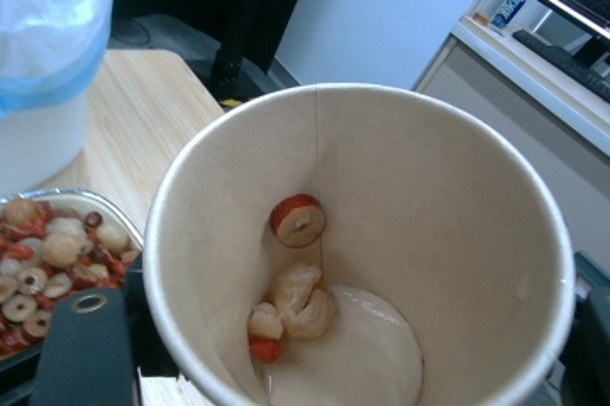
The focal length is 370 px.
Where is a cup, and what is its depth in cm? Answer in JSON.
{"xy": [451, 210], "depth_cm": 10.6}
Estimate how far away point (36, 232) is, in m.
0.23
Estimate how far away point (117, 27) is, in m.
1.63
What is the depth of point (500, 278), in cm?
8.7
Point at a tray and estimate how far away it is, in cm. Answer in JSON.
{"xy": [70, 197], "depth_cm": 26.3}
